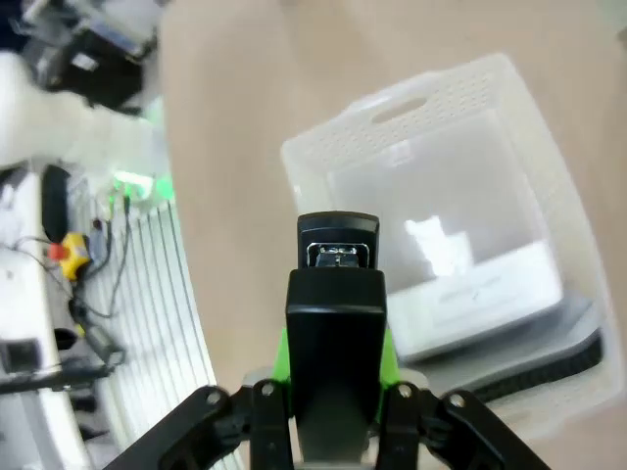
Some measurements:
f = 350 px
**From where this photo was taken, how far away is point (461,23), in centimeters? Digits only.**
32.5

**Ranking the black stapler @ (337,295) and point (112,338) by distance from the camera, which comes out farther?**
point (112,338)

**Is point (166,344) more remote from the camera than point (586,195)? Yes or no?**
yes

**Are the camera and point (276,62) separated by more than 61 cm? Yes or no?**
no

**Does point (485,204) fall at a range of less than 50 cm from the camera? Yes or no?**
yes

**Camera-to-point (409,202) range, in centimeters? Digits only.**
33.2

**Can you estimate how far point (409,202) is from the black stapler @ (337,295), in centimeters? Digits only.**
25.3

